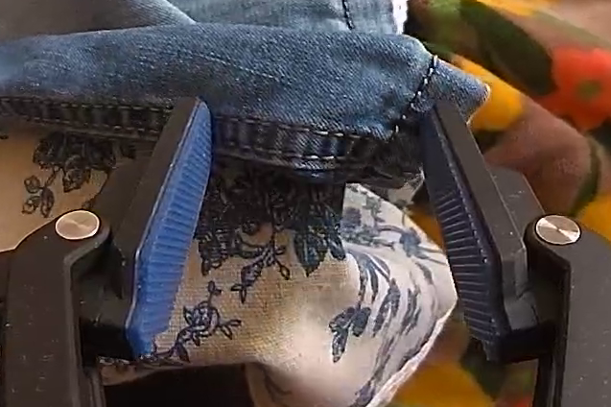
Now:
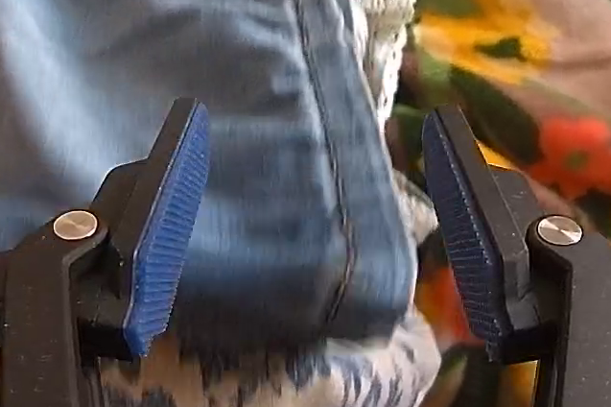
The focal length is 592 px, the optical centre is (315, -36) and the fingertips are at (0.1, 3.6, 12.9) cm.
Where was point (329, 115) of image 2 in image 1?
out of view
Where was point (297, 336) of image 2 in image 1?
[308, 209]
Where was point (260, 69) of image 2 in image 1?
out of view
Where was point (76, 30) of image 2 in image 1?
out of view
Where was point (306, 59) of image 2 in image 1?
out of view
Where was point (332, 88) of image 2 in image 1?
out of view
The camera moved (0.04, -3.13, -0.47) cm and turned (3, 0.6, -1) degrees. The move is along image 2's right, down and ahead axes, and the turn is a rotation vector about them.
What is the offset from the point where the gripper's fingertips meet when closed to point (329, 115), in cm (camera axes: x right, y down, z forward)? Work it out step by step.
Same point in image 1: out of view, so can't triangulate
Depth by eye ≈ 16.8 cm
Right of the camera = (x − centre x) × depth ÷ focal length = (329 − 315) × 16.8 ÷ 592 = 0.4 cm
Down from the camera = (y − centre y) × depth ÷ focal length = (115 − (-36)) × 16.8 ÷ 592 = 4.3 cm
Offset = (right, down, depth) − fingertips = (0.4, 4.3, 16.8) − (0.1, 3.6, 12.9) = (0.3, 0.7, 3.9) cm
Between the fingers? no
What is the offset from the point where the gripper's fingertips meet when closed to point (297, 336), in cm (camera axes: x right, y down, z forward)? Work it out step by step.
Same point in image 1: (308, 209)
Lens distortion: too large to triangulate
Depth by eye ≈ 12.8 cm
Right of the camera ≈ -0.5 cm
Down from the camera ≈ 9.4 cm
Offset = (right, down, depth) − fingertips = (-0.5, 9.4, 12.8) − (0.1, 3.6, 12.9) = (-0.6, 5.8, -0.1) cm
Between the fingers? no
